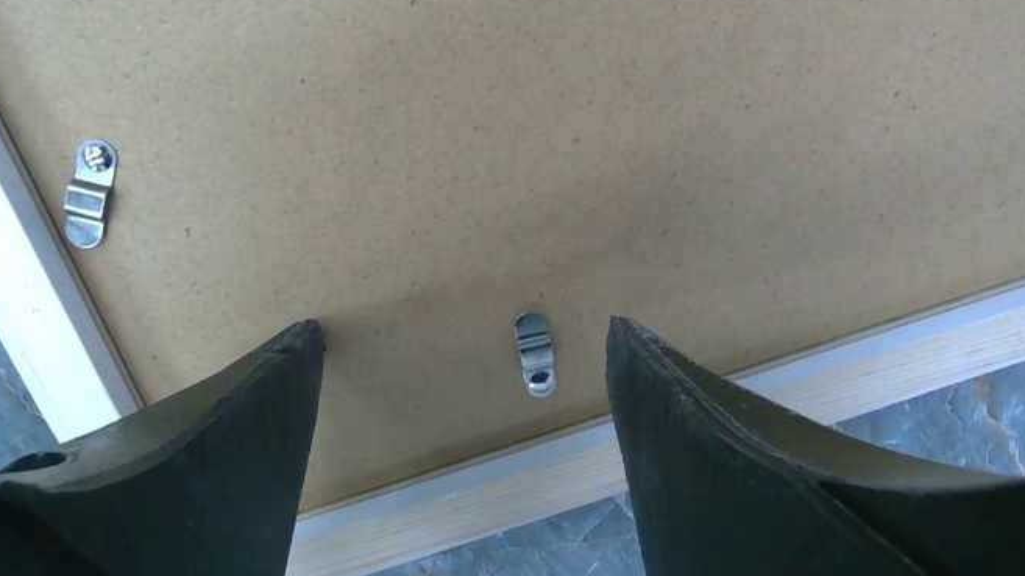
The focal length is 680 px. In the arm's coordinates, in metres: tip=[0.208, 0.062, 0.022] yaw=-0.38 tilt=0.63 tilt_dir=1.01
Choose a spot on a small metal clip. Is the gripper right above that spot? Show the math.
Small metal clip: pixel (532, 352)
Where the gripper would land: (458, 319)
Offset right in the picture ≈ 0.017 m
Offset up in the picture ≈ -0.008 m
Picture right, in the arm's axes = (cos(yaw), sin(yaw)) = (cos(-0.38), sin(-0.38)) = (0.929, -0.371)
Picture up, in the arm's axes = (-sin(yaw), cos(yaw)) = (0.371, 0.929)
Move = offset right * picture right + offset up * picture up = 0.017 * (0.929, -0.371) + (-0.008) * (0.371, 0.929) = (0.013, -0.014) m
New position = tip + move = (0.208, 0.062) + (0.013, -0.014) = (0.221, 0.048) m
Length of the move = sqrt(0.013^2 + (-0.014)^2) = 0.019 m
Lined up (within 0.02 m)? 0.019 < 0.02, so yes
